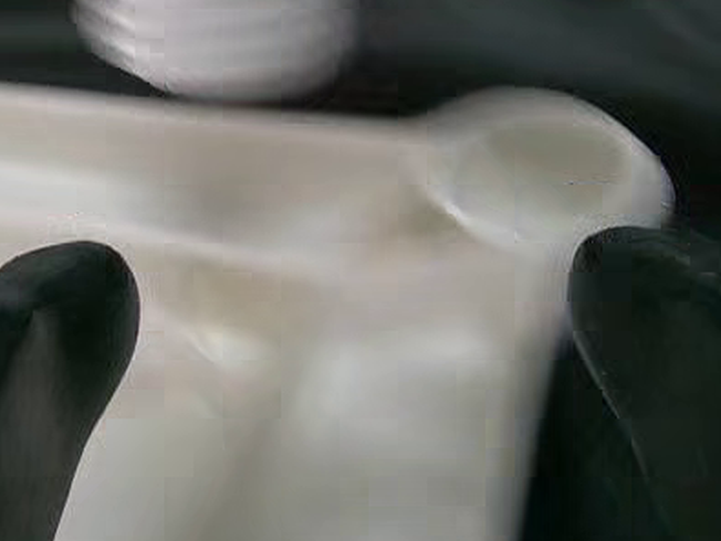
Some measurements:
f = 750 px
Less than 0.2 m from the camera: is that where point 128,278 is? Yes.
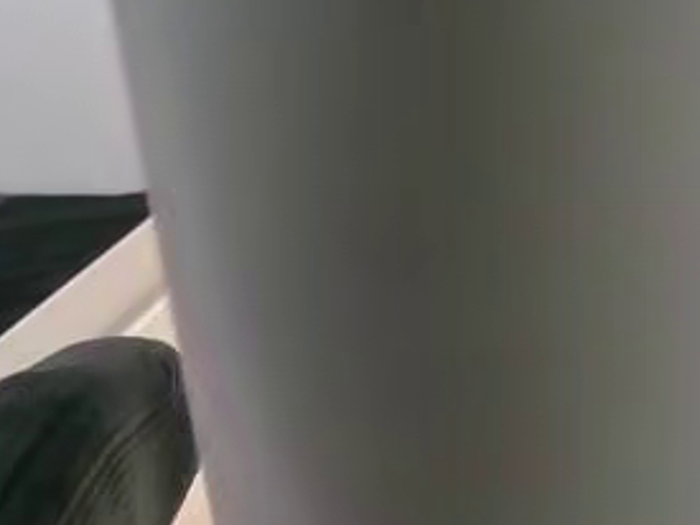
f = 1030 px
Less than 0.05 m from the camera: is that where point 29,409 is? No.
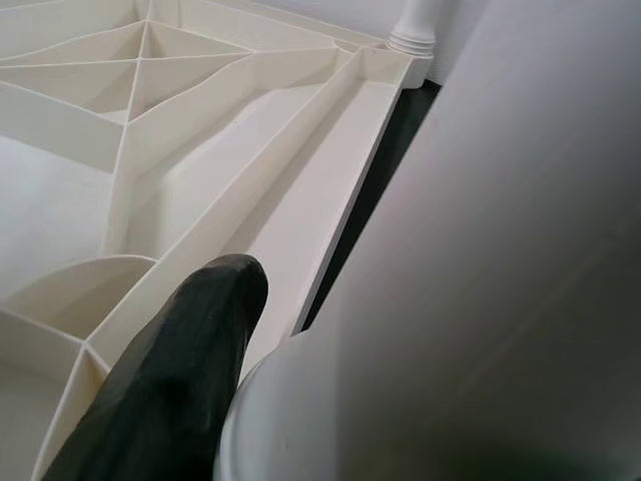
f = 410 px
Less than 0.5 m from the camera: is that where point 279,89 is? Yes.
